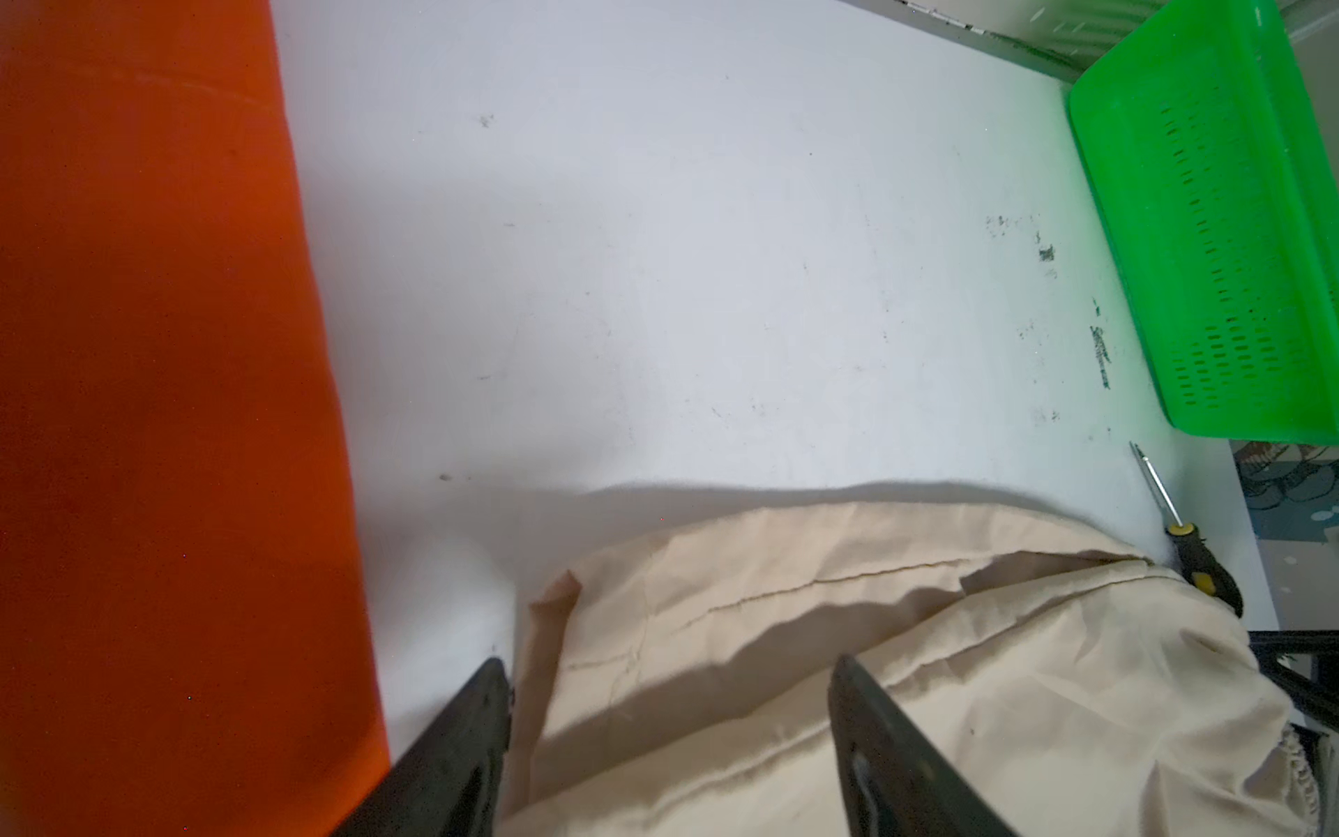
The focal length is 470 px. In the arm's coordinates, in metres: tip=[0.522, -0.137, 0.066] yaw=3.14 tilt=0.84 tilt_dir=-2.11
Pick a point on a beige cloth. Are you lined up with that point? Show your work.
Beige cloth: at (1071, 672)
Where the gripper would land if it went straight down: (594, 642)
Error right in the picture ~ 0.223 m
Error up in the picture ~ -0.035 m
Picture right, in the arm's axes = (cos(yaw), sin(yaw)) = (cos(3.14), sin(3.14)) = (-1.000, 0.002)
Picture up, in the arm's axes = (-sin(yaw), cos(yaw)) = (-0.002, -1.000)
Move = error right * picture right + error up * picture up = 0.223 * (-1.000, 0.002) + (-0.035) * (-0.002, -1.000) = (-0.223, 0.035) m
Goal = tip + move = (0.522, -0.137) + (-0.223, 0.035) = (0.299, -0.102) m
Length of the move = sqrt((-0.223)**2 + 0.035**2) = 0.226 m
Lined up (within 0.02 m)? 0.226 >= 0.02, so no
